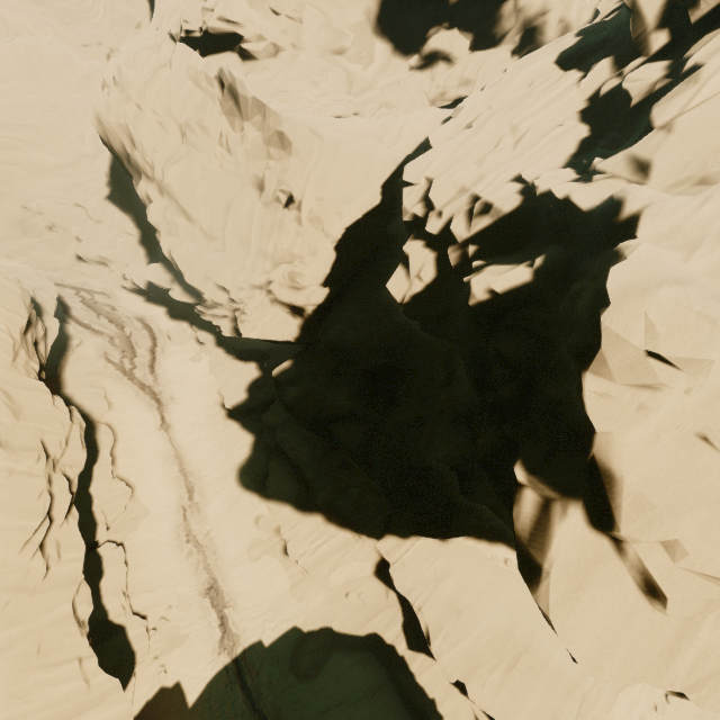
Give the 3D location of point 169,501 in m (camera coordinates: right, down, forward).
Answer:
(-11.59, 8.58, 21.88)

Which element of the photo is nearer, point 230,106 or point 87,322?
point 230,106

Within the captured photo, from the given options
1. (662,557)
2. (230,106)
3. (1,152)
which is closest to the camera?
(662,557)

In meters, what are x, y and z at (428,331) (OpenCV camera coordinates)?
(2.25, -0.95, 11.91)

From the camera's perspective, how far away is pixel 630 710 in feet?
61.9

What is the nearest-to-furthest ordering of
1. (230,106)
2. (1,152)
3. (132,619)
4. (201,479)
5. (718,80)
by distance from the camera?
(718,80), (132,619), (230,106), (201,479), (1,152)

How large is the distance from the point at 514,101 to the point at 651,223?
12.0 m

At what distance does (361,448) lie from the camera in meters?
17.8

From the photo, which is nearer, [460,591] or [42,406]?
[42,406]

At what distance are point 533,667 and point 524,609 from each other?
7.97 ft

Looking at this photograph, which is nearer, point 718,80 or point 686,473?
point 686,473

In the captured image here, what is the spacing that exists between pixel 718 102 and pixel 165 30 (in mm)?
27045

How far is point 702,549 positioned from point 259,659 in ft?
68.4

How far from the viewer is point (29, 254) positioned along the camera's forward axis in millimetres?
29031

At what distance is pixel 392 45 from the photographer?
2497cm

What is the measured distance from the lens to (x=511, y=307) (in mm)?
8055

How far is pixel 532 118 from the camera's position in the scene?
540 inches

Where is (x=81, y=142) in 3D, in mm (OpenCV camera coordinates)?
(-24194, -18915, 31281)

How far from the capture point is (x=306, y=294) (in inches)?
826

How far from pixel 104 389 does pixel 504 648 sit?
91.9ft

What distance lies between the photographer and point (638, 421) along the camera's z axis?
580 cm

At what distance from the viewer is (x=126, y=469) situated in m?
21.7

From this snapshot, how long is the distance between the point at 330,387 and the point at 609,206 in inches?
612
